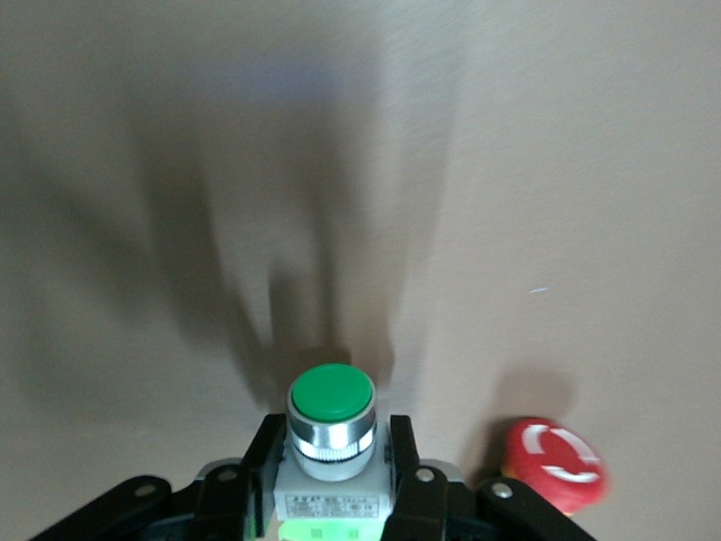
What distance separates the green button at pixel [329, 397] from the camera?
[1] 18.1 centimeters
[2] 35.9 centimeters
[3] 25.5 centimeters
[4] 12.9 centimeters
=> 4
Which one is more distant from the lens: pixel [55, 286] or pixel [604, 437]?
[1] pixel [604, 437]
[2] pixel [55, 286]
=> 1
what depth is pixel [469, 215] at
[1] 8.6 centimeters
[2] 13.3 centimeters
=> 2
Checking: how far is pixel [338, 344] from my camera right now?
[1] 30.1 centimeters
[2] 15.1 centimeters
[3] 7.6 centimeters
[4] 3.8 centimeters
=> 2
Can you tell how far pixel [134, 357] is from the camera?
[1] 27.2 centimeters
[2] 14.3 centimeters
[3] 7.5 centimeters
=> 2
